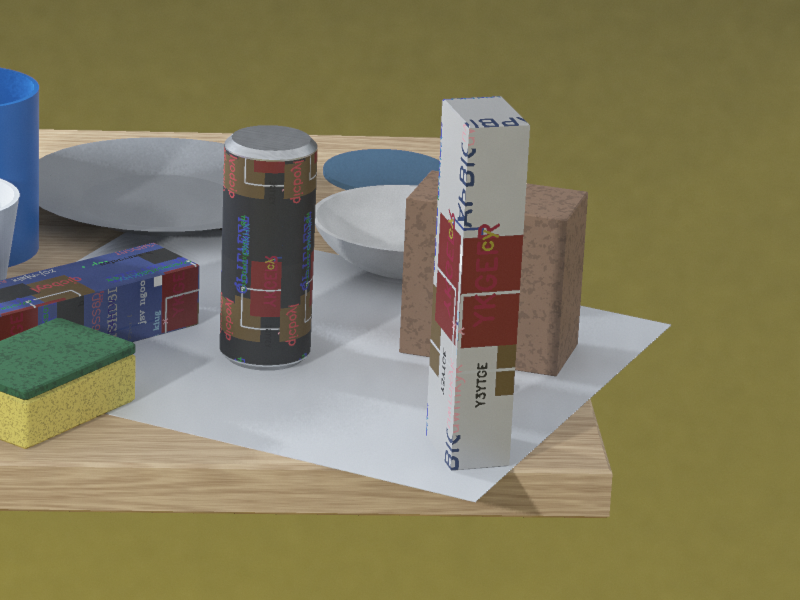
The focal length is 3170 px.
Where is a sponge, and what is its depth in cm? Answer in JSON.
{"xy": [61, 380], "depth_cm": 171.8}
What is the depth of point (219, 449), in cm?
172.3
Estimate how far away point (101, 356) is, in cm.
174.5
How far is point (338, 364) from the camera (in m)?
1.840
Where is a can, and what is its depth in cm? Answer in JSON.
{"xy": [268, 247], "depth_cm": 179.4}
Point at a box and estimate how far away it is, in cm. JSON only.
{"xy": [477, 281], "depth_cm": 167.0}
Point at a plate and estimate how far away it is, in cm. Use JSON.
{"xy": [137, 185], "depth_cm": 210.0}
